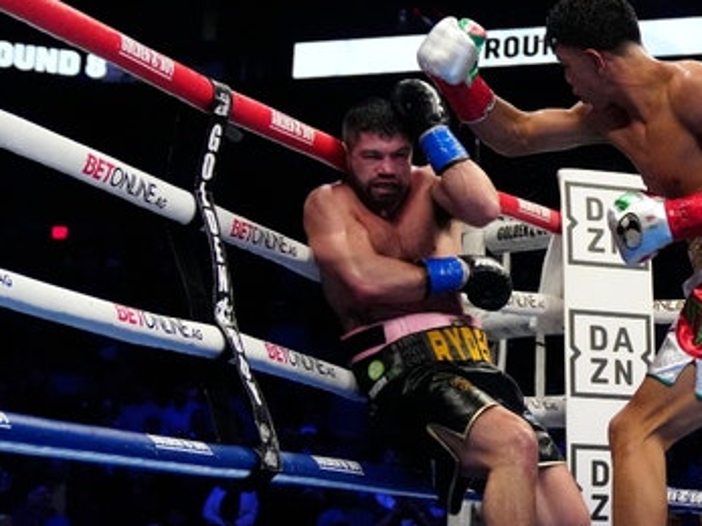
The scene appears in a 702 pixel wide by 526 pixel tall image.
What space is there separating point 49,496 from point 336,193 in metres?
5.79

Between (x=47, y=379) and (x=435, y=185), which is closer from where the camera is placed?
(x=435, y=185)

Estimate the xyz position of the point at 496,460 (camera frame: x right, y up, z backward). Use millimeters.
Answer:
(287, -388, -3157)

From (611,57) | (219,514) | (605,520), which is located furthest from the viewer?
(219,514)

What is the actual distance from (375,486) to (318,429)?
25.4 feet

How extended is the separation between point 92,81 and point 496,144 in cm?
1080

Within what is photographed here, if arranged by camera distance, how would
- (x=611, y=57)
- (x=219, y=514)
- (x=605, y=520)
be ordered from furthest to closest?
(x=219, y=514)
(x=605, y=520)
(x=611, y=57)

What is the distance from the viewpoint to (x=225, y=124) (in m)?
3.28

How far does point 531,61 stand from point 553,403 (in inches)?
344

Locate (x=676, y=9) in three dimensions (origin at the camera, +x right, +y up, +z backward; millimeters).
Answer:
(2532, 1975, -12460)

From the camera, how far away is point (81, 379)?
11.3m

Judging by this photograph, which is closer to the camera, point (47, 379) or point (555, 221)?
point (555, 221)

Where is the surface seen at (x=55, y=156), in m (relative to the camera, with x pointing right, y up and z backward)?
(-0.50, 0.18, -2.76)

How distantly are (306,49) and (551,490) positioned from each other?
10.4 m

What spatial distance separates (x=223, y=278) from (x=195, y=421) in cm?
795

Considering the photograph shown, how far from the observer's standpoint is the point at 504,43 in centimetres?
1271

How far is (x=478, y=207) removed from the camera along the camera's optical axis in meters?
3.44

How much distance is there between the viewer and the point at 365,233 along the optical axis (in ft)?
11.5

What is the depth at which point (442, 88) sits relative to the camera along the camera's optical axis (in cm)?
352

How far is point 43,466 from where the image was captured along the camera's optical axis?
9.22m

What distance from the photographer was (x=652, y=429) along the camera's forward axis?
294 cm

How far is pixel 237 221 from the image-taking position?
331cm
